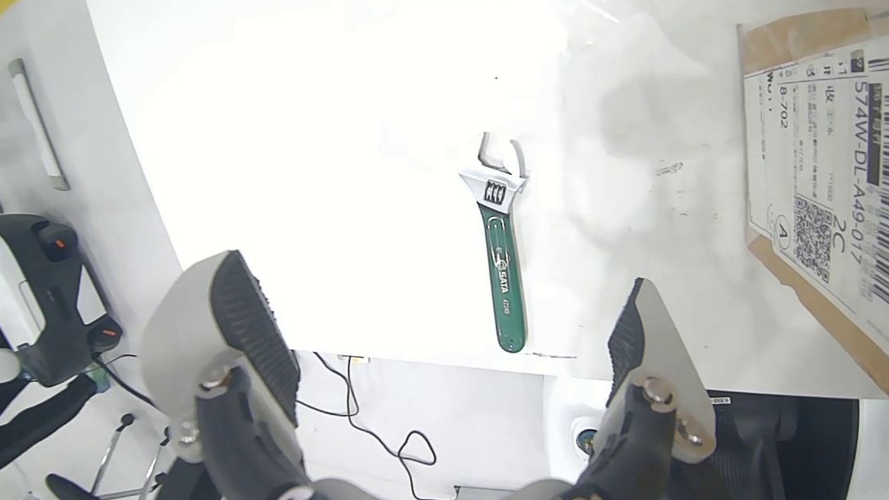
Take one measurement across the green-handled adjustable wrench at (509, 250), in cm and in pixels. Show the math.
Real size: about 13.0 cm
Endpoints: (483, 133), (525, 320)
Size in pixels = sqrt((525 - 483)^2 + (320 - 133)^2) = 192 px
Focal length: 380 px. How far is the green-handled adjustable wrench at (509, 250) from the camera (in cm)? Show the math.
Distance from the camera = focal length * real size / size in pixels = 380 * 13.0 / 192 = 25.7 cm
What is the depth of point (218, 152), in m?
0.30
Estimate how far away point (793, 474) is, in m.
0.59
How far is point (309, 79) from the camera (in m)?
0.25
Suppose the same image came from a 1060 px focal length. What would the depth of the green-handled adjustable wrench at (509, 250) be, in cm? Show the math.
Distance from the camera = focal length * real size / size in pixels = 1060 * 13.0 / 192 = 71.8 cm
